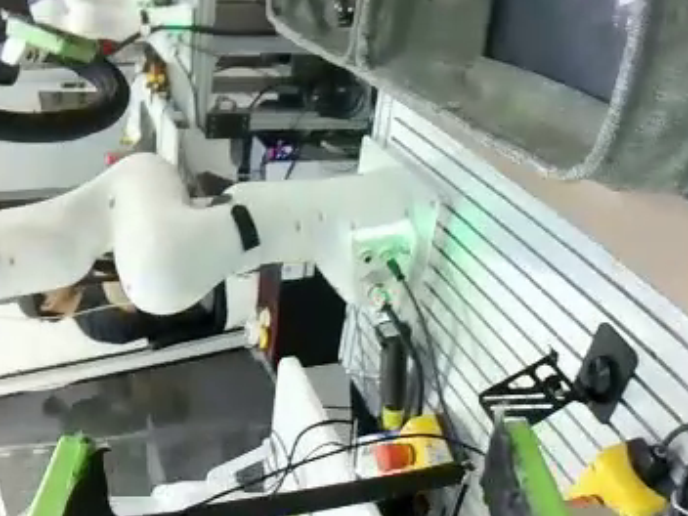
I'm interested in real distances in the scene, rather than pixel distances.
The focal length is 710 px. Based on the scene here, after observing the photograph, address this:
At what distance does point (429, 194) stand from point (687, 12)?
0.639 meters

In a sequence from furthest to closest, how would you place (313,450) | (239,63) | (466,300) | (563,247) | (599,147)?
(239,63)
(313,450)
(466,300)
(563,247)
(599,147)

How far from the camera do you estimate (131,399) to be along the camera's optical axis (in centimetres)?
346.7

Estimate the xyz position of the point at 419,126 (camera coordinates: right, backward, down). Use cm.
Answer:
(9.9, -90.9, -17.1)

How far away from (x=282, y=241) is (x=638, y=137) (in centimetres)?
63.7

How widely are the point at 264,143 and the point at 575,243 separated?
5.422 ft

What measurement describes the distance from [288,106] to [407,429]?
156.0 centimetres

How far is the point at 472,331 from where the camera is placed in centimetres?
83.1

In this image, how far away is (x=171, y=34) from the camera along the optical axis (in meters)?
1.995

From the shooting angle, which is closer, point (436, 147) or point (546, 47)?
point (546, 47)

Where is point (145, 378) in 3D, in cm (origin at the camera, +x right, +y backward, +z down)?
(-104.0, -360.4, 63.8)

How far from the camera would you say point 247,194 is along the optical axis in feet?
2.870

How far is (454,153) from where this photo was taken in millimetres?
840

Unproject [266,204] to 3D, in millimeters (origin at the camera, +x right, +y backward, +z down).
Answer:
(-95, -873, -67)

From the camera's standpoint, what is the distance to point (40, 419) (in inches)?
127.41

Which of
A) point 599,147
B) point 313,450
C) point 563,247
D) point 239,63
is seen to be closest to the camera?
point 599,147

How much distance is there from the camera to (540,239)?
706 millimetres

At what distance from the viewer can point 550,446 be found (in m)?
0.704

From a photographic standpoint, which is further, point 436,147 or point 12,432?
point 12,432

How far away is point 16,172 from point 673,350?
4.650 m

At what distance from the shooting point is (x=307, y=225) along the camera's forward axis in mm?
886

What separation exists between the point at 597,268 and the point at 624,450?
169 mm
